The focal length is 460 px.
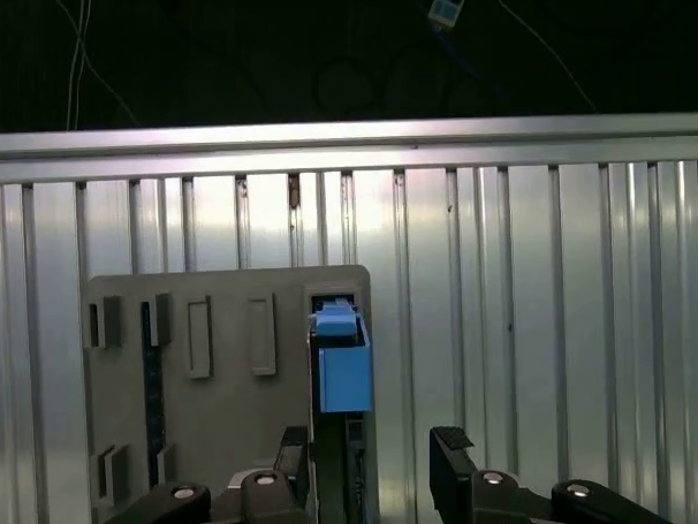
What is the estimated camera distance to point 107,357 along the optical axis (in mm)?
330

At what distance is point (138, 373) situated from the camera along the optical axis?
330 mm

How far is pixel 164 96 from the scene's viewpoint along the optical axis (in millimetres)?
1159

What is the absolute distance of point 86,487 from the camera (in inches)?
13.21

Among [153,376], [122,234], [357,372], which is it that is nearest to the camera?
[357,372]

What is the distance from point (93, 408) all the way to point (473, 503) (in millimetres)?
318

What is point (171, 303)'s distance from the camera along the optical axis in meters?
0.330

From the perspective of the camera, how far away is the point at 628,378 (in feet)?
1.168

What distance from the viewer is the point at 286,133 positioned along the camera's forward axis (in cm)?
34.5

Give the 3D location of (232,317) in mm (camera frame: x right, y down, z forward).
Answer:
(-85, 40, 332)

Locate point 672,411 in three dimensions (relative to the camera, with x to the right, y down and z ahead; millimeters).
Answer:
(254, 118, 357)

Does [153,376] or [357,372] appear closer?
[357,372]

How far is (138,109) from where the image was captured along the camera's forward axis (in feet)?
3.798

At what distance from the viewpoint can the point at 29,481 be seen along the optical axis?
0.334 m

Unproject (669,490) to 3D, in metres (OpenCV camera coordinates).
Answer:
(0.252, 0.179, 0.356)

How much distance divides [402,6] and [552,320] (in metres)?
1.082

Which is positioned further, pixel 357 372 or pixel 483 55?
pixel 483 55

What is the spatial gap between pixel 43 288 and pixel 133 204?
3.61 inches

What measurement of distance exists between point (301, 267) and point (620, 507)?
10.21 inches

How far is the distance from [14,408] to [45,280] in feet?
0.326

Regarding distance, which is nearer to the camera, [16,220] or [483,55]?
[16,220]

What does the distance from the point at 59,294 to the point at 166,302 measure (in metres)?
0.086

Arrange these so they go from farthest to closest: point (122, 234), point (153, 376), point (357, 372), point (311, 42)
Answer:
point (311, 42) > point (122, 234) > point (153, 376) > point (357, 372)
